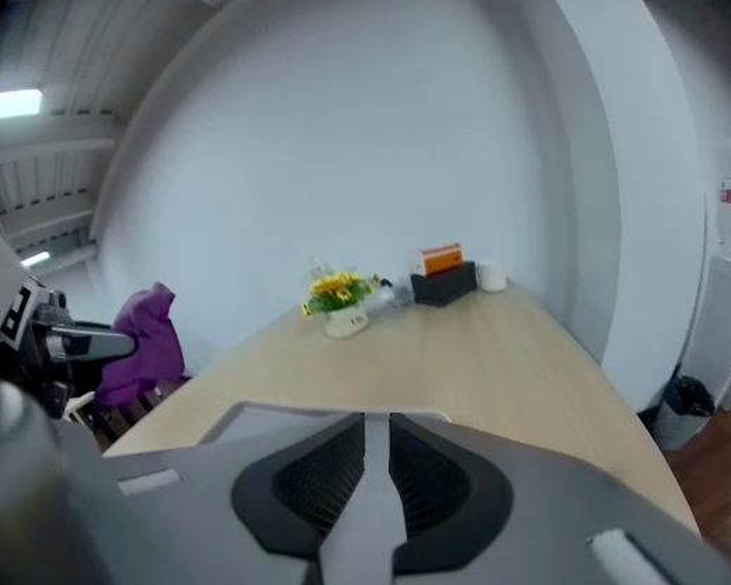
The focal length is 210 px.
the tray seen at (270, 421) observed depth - 30.3 cm
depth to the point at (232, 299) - 121.3 cm
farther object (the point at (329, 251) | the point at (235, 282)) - the point at (235, 282)
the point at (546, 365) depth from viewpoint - 27.2 cm
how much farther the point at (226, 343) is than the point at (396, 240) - 54.8 cm
